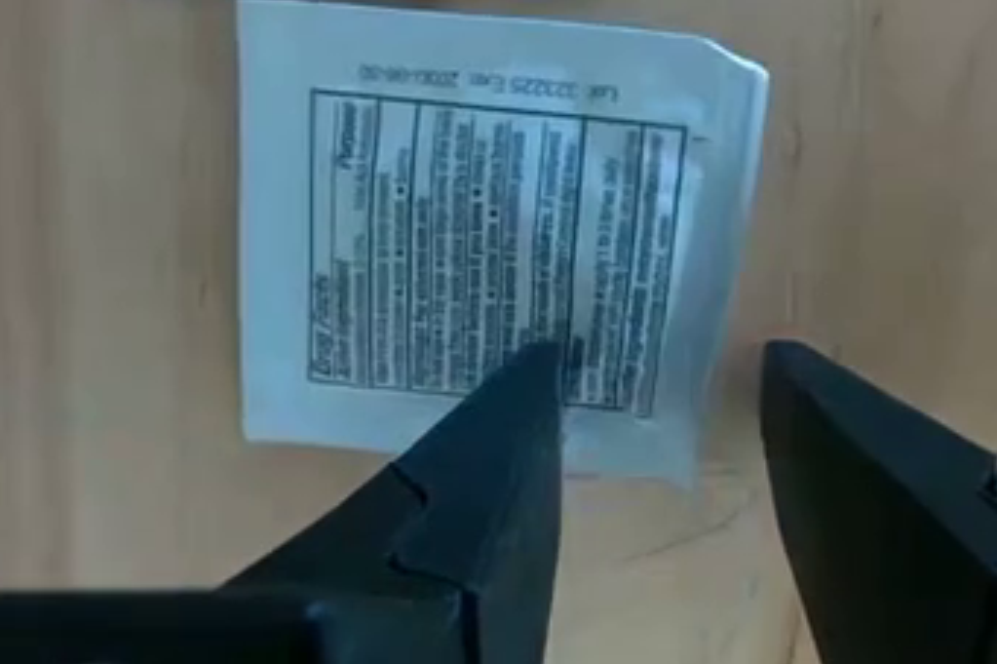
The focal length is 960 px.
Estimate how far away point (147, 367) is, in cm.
11.2
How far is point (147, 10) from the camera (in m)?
0.104
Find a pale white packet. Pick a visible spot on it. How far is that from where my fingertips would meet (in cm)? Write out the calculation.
Where the fingertips would meet: at (687, 395), depth ~ 10.9 cm
Pale white packet: at (498, 162), depth ~ 10.5 cm
Forward = object depth - fingertip depth = 10.5 - 10.9 = -0.4 cm
Right of the fingertips ~ -2.1 cm
Down from the fingertips ~ -2.6 cm
Distance = sqrt(forward**2 + right**2 + down**2) = sqrt((-0.4)**2 + (-2.1)**2 + (-2.6)**2) = 3.4 cm
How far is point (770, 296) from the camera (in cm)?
10.7
